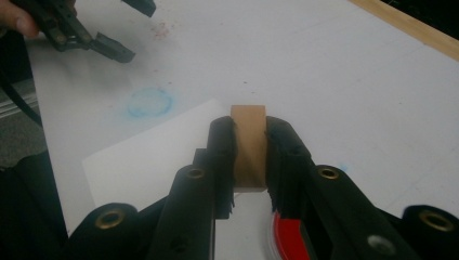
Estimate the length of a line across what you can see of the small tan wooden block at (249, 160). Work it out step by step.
Real span ≈ 3.7 cm
Endpoints: (248, 106), (251, 191)
Apparent span = sqrt((251 - 248)^2 + (191 - 106)^2) = 85 px
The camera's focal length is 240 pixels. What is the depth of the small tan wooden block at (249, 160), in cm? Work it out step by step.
Distance = focal length * real span / apparent span = 240 * 3.7 / 85 = 10.4 cm
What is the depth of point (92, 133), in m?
0.236
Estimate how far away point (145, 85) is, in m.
0.278
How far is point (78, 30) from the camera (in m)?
0.231
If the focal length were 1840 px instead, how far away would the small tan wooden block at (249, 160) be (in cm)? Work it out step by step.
Distance = focal length * real span / apparent span = 1840 * 3.7 / 85 = 80.1 cm
